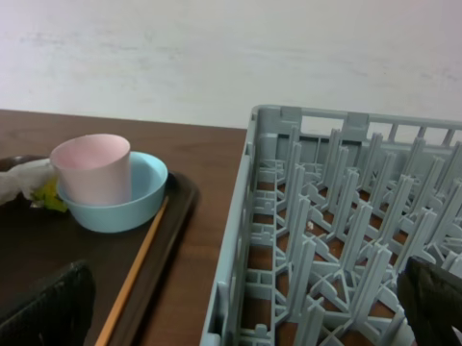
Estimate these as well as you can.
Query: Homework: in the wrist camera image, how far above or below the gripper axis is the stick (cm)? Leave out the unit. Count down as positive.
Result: 14.0
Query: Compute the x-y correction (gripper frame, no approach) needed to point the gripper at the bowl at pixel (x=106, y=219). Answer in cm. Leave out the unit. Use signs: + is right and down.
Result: [-14.2, 10.9]
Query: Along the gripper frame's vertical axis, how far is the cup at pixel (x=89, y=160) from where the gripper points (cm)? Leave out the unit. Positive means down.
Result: 6.1
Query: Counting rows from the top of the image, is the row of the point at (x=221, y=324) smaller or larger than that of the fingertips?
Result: Larger.
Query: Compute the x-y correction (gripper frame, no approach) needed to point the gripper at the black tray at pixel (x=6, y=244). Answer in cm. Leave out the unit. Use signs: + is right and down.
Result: [-24.3, 12.9]
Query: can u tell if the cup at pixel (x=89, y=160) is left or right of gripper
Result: left
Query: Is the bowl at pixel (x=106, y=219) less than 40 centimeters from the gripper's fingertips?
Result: Yes.
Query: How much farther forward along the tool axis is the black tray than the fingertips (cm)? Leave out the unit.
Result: 18.4
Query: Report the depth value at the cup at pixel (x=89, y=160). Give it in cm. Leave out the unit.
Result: 34.6
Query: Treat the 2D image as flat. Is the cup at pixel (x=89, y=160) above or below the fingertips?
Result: Above.
